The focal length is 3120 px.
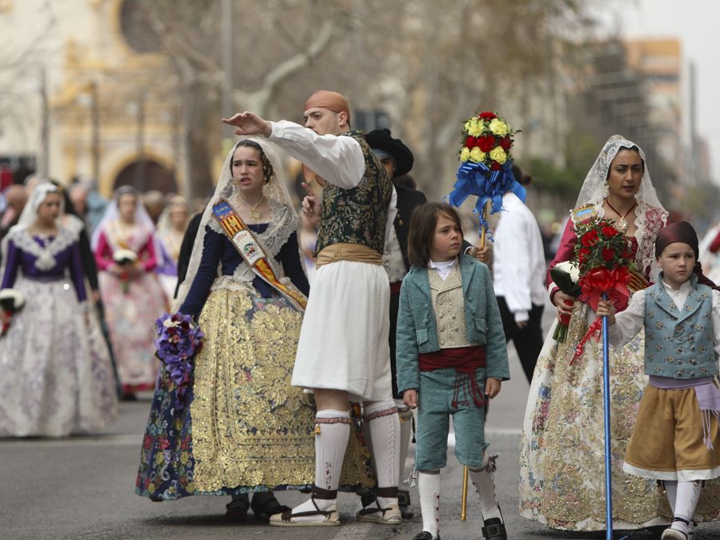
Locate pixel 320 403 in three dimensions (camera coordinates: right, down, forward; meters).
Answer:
(-0.20, 0.67, 15.68)

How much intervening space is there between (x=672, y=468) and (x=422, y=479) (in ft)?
3.73

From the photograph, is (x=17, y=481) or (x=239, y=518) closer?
(x=239, y=518)

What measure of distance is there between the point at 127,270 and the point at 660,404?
57.5 feet

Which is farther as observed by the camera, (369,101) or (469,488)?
(369,101)

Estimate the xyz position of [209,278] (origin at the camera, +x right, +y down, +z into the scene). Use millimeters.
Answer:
(-806, 47, 16742)

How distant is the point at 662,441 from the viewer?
45.7ft

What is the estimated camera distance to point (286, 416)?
638 inches

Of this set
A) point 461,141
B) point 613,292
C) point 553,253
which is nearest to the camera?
point 613,292

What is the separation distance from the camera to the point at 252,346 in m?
16.4

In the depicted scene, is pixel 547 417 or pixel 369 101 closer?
pixel 547 417

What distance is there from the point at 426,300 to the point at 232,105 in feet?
179

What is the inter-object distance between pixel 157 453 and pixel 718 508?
3.31 meters

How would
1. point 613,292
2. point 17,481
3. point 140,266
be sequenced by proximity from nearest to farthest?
point 613,292, point 17,481, point 140,266

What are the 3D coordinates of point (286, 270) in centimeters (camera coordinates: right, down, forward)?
(-40, 0, 1711)

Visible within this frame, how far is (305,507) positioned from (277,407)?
2.32ft

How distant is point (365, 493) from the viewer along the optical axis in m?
16.4

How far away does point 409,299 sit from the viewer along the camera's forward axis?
14.4 metres

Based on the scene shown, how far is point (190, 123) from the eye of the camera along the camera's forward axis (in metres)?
77.7

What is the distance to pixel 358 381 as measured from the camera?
50.7 feet

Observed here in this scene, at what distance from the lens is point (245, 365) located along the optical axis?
16357mm

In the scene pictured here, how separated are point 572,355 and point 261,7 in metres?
56.7

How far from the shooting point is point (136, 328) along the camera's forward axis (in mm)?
31328
